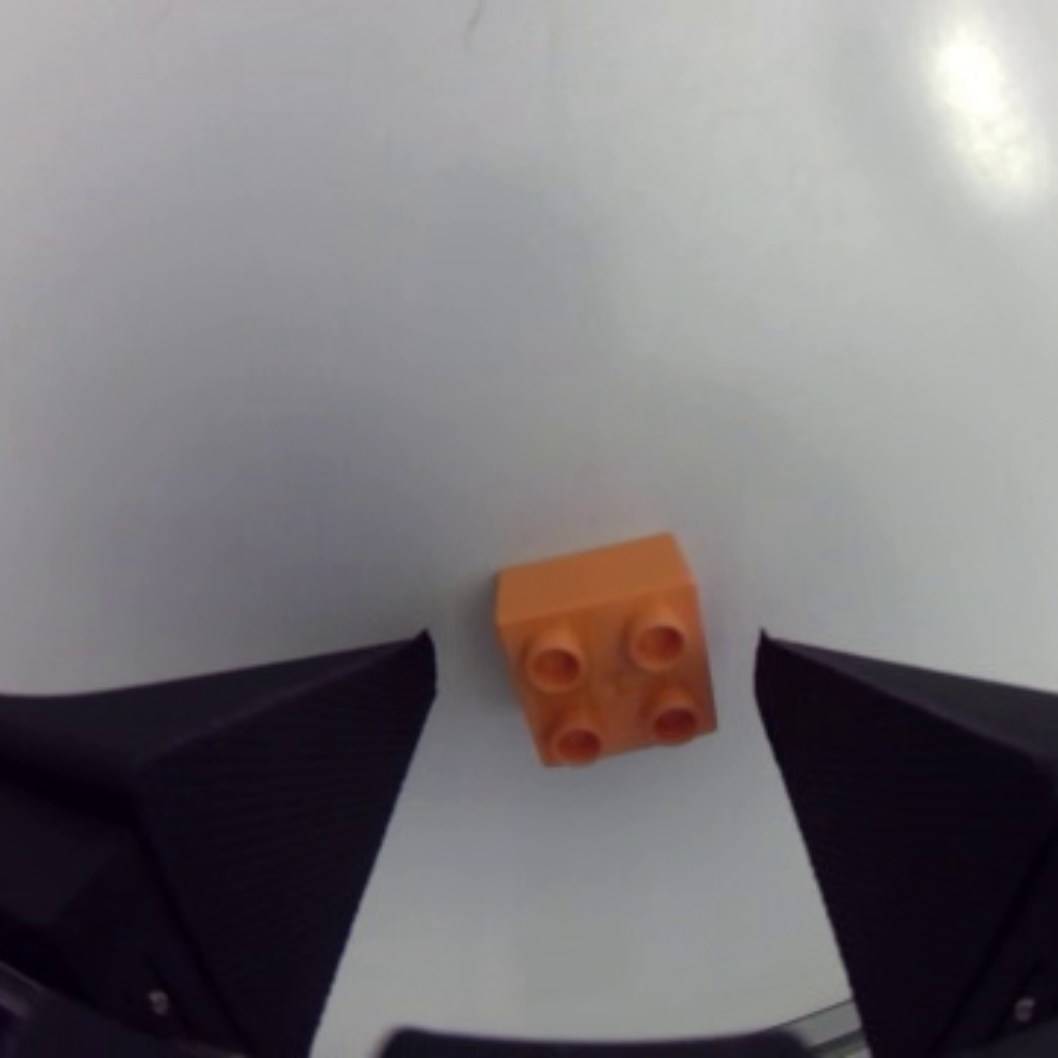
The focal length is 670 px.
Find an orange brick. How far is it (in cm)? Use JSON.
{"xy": [606, 648], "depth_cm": 10.2}
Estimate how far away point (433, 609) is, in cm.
11.9
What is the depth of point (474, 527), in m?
0.114
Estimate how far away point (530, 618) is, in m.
0.101
